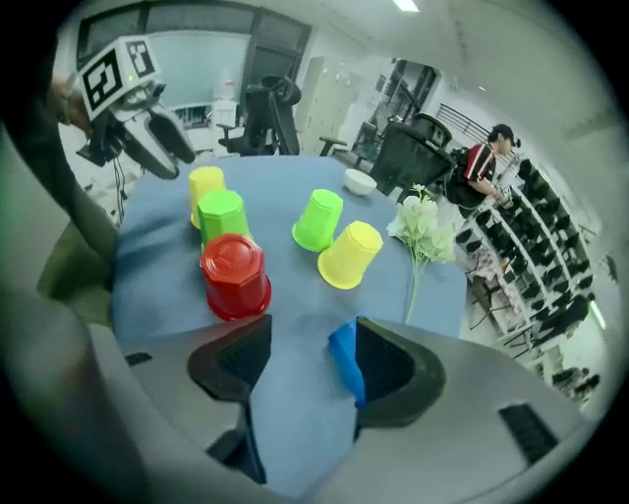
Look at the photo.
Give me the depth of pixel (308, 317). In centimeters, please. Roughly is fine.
The depth is 17 cm.
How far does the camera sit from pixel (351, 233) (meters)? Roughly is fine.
I'd estimate 0.17 m.
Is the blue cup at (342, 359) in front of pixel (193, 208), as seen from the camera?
Yes
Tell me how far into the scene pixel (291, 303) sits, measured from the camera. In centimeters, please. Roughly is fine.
Maybe 17 cm.
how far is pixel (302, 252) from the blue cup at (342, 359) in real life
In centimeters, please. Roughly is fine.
Close to 15 cm.
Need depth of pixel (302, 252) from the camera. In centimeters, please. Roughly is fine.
Its depth is about 23 cm.
